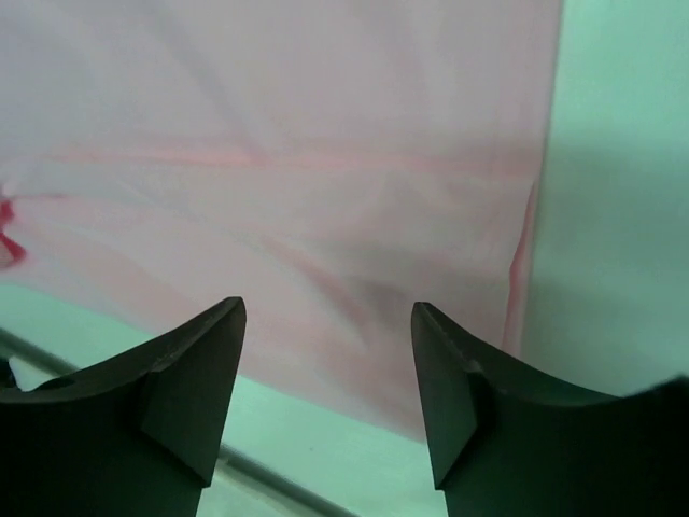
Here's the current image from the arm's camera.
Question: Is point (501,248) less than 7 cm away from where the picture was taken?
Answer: no

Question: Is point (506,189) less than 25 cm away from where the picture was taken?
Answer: yes

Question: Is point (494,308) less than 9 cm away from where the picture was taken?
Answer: no

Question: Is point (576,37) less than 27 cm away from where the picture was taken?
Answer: yes

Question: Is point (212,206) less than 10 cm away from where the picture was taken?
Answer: no

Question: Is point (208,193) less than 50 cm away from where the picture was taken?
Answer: yes

